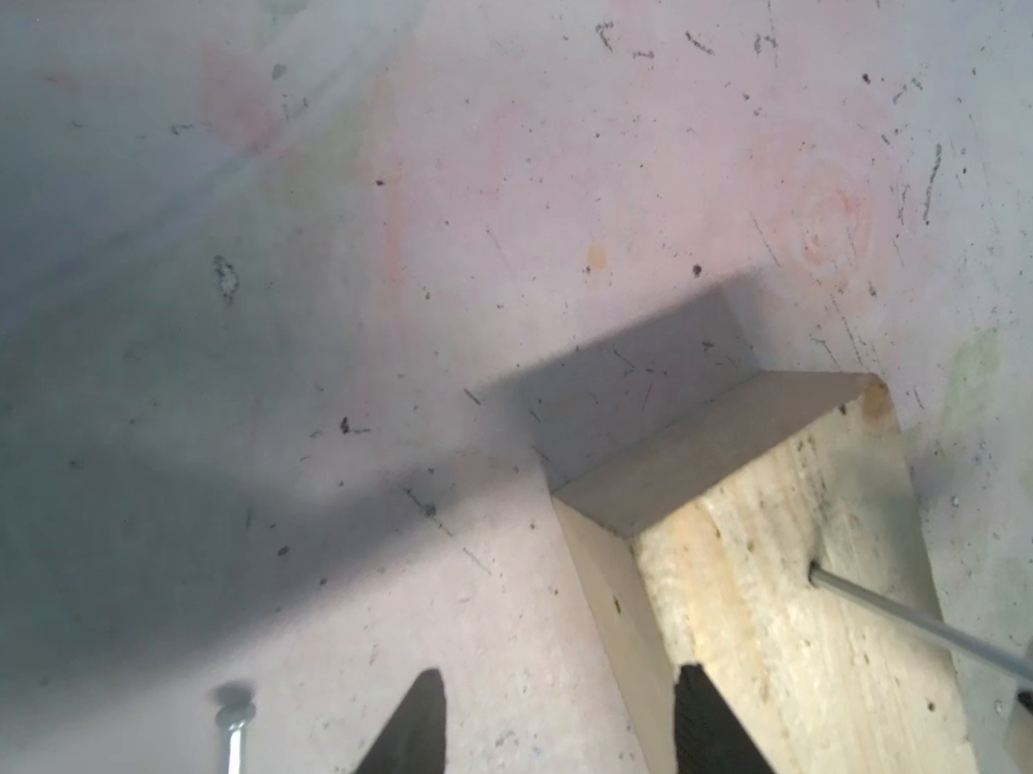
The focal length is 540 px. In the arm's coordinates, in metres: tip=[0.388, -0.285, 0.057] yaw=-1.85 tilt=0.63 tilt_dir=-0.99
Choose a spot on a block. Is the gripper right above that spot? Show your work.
Block: pixel (774, 483)
Going straight down, the gripper lands at: (485, 590)
Gap right in the picture ≈ 0.053 m
Gap up in the picture ≈ 0.027 m
Picture right, in the arm's axes = (cos(yaw), sin(yaw)) = (cos(-1.85), sin(-1.85)) = (-0.276, -0.961)
Picture up, in the arm's axes = (-sin(yaw), cos(yaw)) = (0.961, -0.276)
Move = gap right × picture right + gap up × picture up = 0.053 × (-0.276, -0.961) + 0.027 × (0.961, -0.276) = (0.011, -0.058) m
Target = tip + move = (0.388, -0.285) + (0.011, -0.058) = (0.399, -0.343) m
Length of the move = √(0.011² + (-0.058)²) = 0.059 m
Lined up (within 0.02 m)? 0.059 ≥ 0.02, so no
